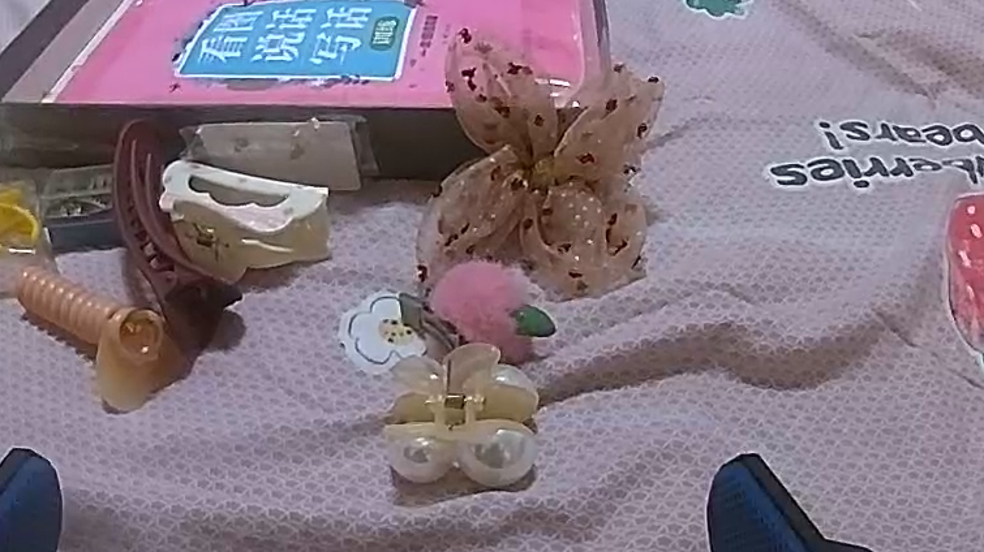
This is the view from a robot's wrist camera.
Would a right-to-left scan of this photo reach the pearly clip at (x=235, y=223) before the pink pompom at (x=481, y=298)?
No
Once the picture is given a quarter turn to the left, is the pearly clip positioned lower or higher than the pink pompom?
Lower
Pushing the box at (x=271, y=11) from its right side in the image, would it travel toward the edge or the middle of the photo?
The edge
